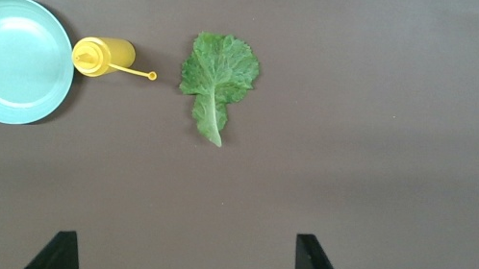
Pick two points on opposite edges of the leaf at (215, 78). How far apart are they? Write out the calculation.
Physical size ≈ 14.0 cm
Endpoints: (196, 119), (236, 38)
Size in pixels = √((236 − 196)² + (119 − 38)²) = 90 px
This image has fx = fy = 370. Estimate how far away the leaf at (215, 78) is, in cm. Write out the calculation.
Distance = focal length × physical size ÷ size in pixels = 370 × 14.0 ÷ 90 = 57.6 cm
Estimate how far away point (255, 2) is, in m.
0.570
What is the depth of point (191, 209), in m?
0.630
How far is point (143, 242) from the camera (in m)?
0.642
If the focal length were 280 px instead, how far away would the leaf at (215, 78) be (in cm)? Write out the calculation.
Distance = focal length × physical size ÷ size in pixels = 280 × 14.0 ÷ 90 = 43.6 cm
